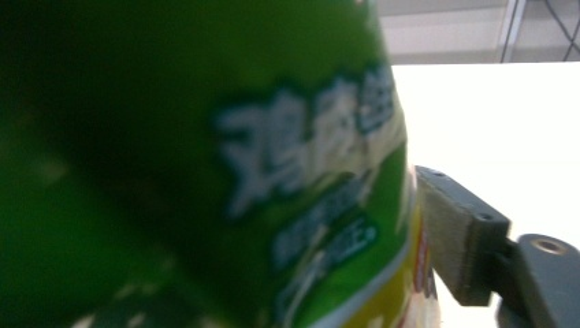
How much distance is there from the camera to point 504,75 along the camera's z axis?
12.98 inches

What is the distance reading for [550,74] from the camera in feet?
1.040

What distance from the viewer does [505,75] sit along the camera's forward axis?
0.329 metres

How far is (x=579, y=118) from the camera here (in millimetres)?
243

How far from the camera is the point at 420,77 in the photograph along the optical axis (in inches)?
14.05

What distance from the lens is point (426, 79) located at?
0.349m
